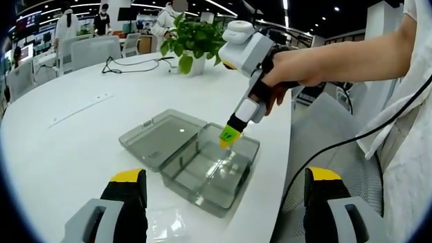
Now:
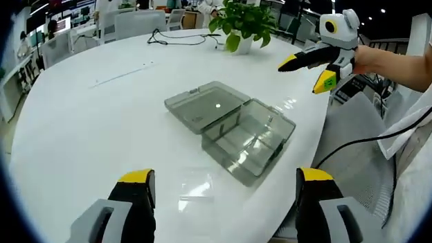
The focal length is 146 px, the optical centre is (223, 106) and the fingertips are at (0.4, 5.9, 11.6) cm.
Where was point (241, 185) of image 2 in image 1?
[214, 217]
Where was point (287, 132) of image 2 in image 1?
[252, 152]
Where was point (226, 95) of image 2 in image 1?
[182, 123]
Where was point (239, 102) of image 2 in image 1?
[196, 128]
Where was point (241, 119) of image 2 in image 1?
[200, 147]
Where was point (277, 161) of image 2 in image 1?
[246, 186]
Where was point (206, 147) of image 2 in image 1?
[168, 184]
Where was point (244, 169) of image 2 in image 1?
[212, 202]
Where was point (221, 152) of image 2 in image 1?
[184, 189]
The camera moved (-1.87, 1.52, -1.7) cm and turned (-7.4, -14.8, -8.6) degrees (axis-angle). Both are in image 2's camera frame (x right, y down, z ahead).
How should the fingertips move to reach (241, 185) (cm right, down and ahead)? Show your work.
Match in image 1: (214, 217)
Lens distortion: too large to triangulate
Depth ≈ 20.7 cm
Right of the camera ≈ 2.9 cm
Down from the camera ≈ 12.6 cm
From the fingertips = (right, down, depth) - fingertips = (2.9, 12.6, 20.7) - (0.4, 5.9, 11.6) = (2.5, 6.7, 9.1) cm
Would the fingertips close on that exact spot? no
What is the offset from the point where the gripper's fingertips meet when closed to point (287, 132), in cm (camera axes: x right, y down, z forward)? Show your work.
Match in image 1: (252, 152)
Lens distortion: small
Without the rotation = (252, 152) rotated by (7.4, 14.8, 8.6) degrees = (286, 142)
Shift in y = 142 - 132 = 10 px
Pixels from centre = 142 - 106 = 36 px
Depth = (focal length × move down - pixels from centre × move ahead) / shift = (146 × 1.52 - 36 × (-1.7)) / 10 = (221.92 - (-61.2)) / 10 = 283.12 / 10 = 28.3 cm
Right of the camera ≈ 13.4 cm
Down from the camera ≈ 5.5 cm
From the fingertips = (right, down, depth) - fingertips = (13.4, 5.5, 28.3) - (0.4, 5.9, 11.6) = (13.0, -0.4, 16.7) cm
Would the fingertips close on that exact spot? no
